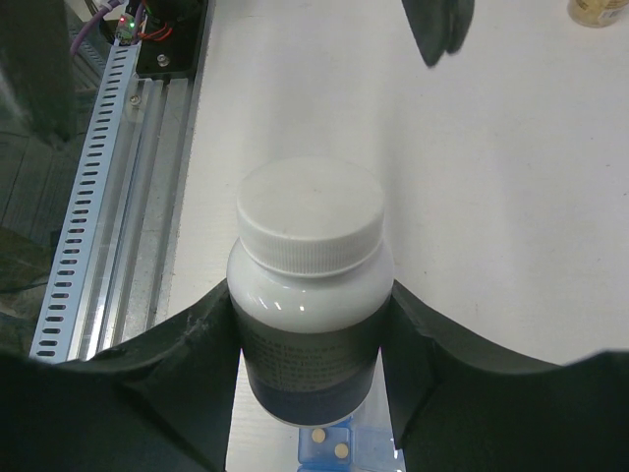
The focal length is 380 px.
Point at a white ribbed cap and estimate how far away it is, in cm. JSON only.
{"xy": [311, 211], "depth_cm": 9.5}
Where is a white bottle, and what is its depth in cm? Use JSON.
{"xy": [311, 265], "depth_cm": 9.3}
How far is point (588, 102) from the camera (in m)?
0.362
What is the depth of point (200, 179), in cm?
38.1
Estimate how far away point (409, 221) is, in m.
0.343
